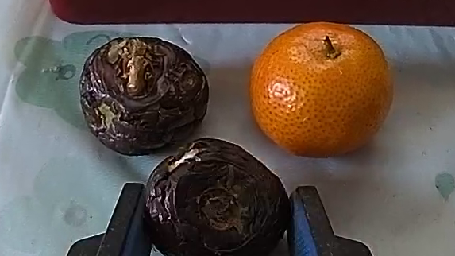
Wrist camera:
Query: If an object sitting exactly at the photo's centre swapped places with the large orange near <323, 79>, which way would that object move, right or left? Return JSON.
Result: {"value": "right"}
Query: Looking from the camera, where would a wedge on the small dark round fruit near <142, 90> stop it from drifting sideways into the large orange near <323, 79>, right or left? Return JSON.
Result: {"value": "right"}
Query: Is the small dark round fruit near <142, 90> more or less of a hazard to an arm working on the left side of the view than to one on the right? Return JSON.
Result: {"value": "more"}
